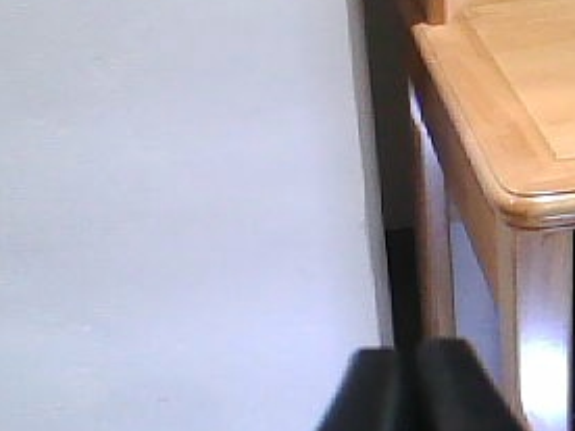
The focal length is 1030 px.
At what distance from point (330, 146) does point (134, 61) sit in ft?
0.56

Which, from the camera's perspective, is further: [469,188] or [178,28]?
[178,28]

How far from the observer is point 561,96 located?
66.9 cm

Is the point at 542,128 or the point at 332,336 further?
the point at 332,336

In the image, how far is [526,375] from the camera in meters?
0.64

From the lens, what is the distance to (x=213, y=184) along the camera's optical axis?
0.87 meters

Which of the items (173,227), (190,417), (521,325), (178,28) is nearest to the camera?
(521,325)

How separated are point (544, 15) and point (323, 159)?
0.22 m

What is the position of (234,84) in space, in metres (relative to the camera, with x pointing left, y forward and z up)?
(0.042, 0.828, 0.104)

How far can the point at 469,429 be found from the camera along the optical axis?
9.5 cm

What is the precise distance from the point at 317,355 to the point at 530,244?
1.298ft

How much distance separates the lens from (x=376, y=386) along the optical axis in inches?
4.14

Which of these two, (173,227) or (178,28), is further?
(173,227)

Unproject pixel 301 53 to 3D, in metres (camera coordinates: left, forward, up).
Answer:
(-0.011, 0.817, 0.129)

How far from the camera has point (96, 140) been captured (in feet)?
2.77

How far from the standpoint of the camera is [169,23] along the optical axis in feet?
2.63

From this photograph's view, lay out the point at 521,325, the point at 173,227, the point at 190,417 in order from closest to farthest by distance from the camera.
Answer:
the point at 521,325 → the point at 173,227 → the point at 190,417

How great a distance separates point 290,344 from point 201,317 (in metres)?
0.09

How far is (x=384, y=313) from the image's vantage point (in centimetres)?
94.5

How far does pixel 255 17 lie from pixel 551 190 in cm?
32.4

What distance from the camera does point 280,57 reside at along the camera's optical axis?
818 millimetres

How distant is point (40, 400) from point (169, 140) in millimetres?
277

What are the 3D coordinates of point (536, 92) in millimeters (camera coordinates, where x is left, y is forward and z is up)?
(-168, 681, 82)
